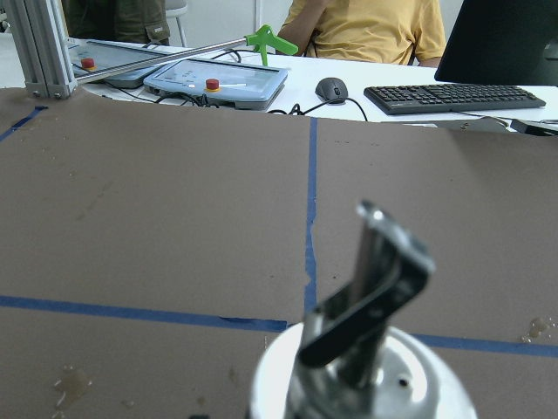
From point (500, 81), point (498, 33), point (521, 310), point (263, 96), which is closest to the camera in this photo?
point (521, 310)

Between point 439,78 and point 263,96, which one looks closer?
point 439,78

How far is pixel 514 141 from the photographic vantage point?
2.000ft

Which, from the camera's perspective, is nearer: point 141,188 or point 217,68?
point 141,188

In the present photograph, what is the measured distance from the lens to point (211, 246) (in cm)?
37.7

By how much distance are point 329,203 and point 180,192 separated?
0.16 meters

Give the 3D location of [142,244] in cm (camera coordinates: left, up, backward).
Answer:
(12.7, -3.4, -37.2)

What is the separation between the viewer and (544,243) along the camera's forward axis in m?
0.41

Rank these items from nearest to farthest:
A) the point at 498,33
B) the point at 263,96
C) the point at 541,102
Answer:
the point at 498,33
the point at 263,96
the point at 541,102

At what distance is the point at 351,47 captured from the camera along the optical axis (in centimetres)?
137.0

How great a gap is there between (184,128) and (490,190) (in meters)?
0.41

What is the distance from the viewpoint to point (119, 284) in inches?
13.10

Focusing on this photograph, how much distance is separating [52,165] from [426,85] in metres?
0.90

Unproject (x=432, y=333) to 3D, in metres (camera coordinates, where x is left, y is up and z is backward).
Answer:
(-0.118, -0.097, -0.313)

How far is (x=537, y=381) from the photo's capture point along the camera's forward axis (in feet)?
0.93

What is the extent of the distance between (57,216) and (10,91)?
14.24 inches

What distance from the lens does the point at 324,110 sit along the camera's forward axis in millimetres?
918

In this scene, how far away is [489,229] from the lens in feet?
1.40

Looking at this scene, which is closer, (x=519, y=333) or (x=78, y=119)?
(x=519, y=333)

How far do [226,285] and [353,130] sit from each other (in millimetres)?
356

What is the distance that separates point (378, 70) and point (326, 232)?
920 millimetres

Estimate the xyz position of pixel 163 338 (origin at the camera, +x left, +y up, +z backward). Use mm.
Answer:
(85, -95, -294)

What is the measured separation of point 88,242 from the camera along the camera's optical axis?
371 millimetres
